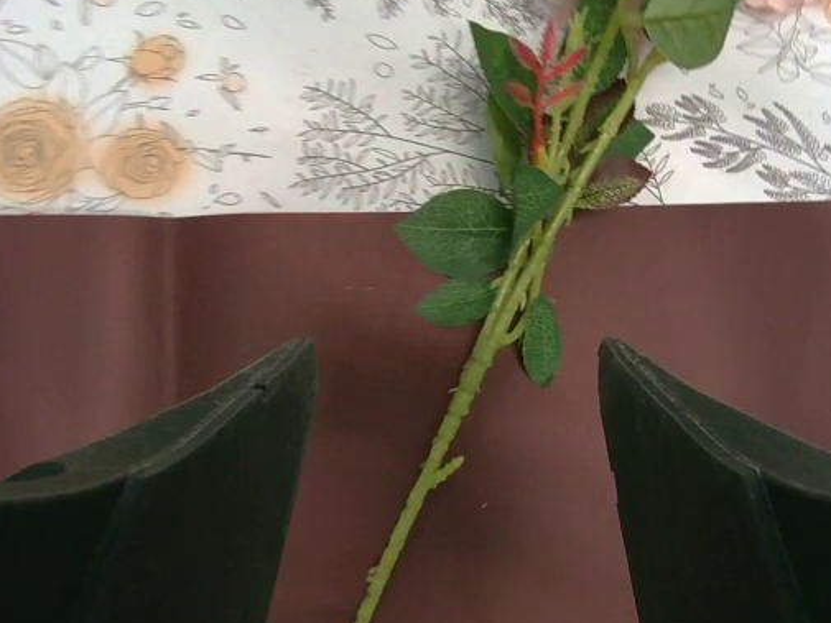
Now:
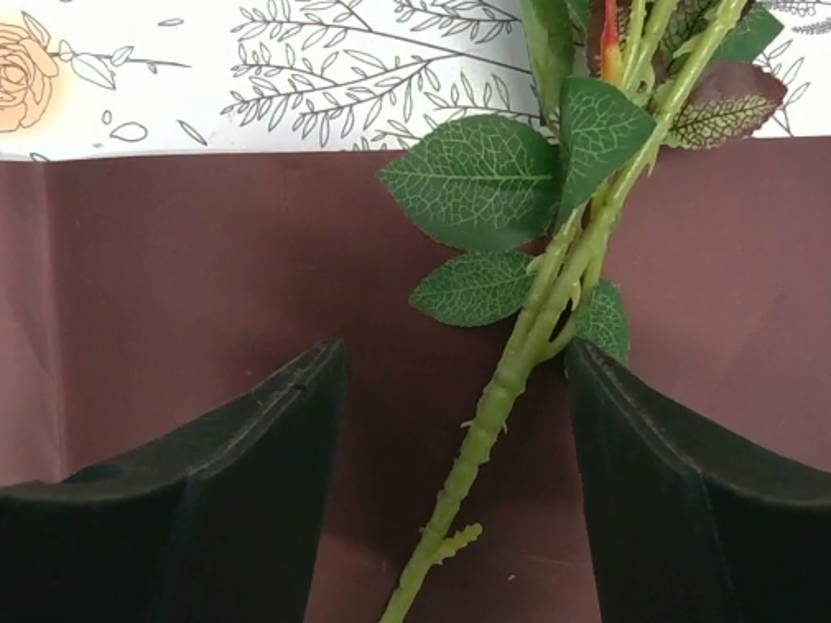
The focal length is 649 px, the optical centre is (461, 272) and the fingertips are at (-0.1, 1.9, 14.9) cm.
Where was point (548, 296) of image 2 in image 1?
[505, 303]
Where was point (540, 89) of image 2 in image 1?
[499, 173]
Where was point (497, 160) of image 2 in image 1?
[472, 218]
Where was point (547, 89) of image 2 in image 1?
[503, 173]
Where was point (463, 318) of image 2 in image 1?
[451, 322]
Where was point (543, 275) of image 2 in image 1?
[502, 289]
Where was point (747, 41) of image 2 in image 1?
[631, 144]
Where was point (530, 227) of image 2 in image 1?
[494, 262]
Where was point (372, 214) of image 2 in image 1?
[390, 254]
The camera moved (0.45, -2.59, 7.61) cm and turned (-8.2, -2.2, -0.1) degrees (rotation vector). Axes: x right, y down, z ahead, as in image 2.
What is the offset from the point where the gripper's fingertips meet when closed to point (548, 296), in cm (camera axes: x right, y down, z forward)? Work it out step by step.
Match in image 1: (505, 303)
Lens distortion: small
With the camera's turn undone = (505, 303) rotated by (8.2, 2.2, 0.1) degrees = (530, 210)
Parallax in y = 210 − 296 = -86 px
Pixels from centre = 210 − 272 = -62 px
Depth = (focal length × move down − pixels from centre × move ahead) / parallax = (649 × (-2.59) − (-62) × 7.61) / (-86) = (-1680.91 − (-471.82)) / (-86) = -1209.09 / (-86) = 14.1 cm
Right of the camera = (x − centre x) × depth / focal length = (548 − 461) × 14.1 / 649 = 1.9 cm
Down from the camera = (y − centre y) × depth / focal length = (296 − 272) × 14.1 / 649 = 0.5 cm
From the fingertips = (right, down, depth) − fingertips = (1.9, 0.5, 14.1) − (-0.1, 1.9, 14.9) = (2.0, -1.4, -0.8) cm
Would closing now pinch that exact spot? maybe
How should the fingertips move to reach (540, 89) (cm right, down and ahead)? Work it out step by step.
Match in image 1: (499, 173)
Lens distortion: small
With the camera's turn undone = (499, 173) rotated by (8.2, 2.2, 0.1) degrees = (526, 75)
Parallax in x = 526 − 540 = -14 px
Pixels from centre = 526 − 461 = 65 px
Depth = (focal length × move right − pixels from centre × move ahead) / parallax = (649 × 0.45 − 65 × 7.61) / (-14) = (292.05 − 494.65) / (-14) = -202.6 / (-14) = 14.5 cm
Right of the camera = (x − centre x) × depth / focal length = (540 − 461) × 14.5 / 649 = 1.8 cm
Down from the camera = (y − centre y) × depth / focal length = (89 − 272) × 14.5 / 649 = -4.1 cm
From the fingertips = (right, down, depth) − fingertips = (1.8, -4.1, 14.5) − (-0.1, 1.9, 14.9) = (1.9, -6.0, -0.4) cm
Would closing now pinch that exact spot? no
